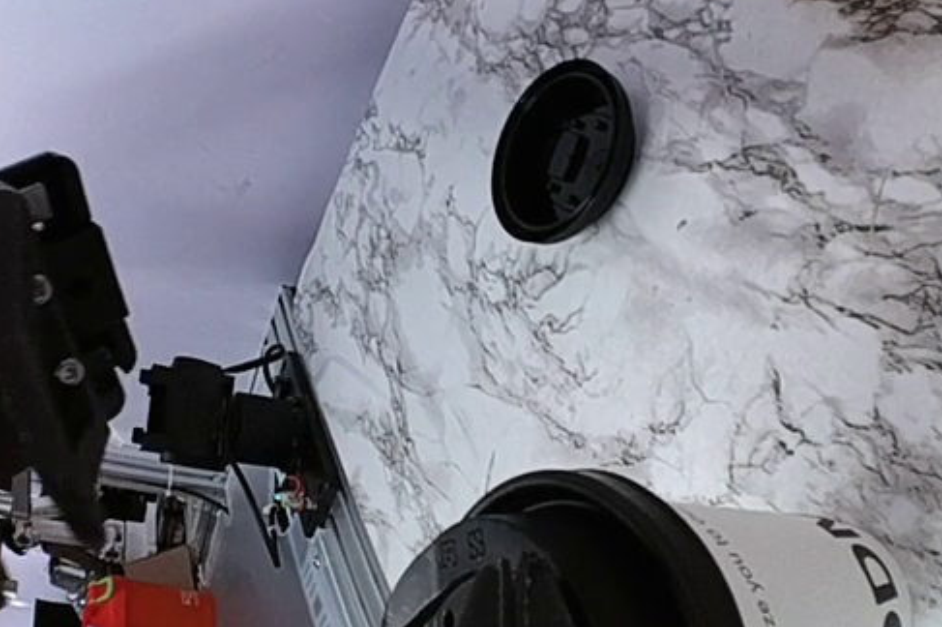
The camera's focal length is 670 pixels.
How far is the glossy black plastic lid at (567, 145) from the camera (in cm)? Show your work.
Actual span ≈ 8.7 cm
Opposite edges: (535, 242), (595, 64)
Apparent span = √((595 - 535)² + (242 - 64)²) = 188 px
Depth = focal length · actual span / apparent span = 670 · 8.7 / 188 = 31.0 cm
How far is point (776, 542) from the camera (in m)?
0.118
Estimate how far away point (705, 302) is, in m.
0.239
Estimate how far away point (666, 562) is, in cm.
9.1
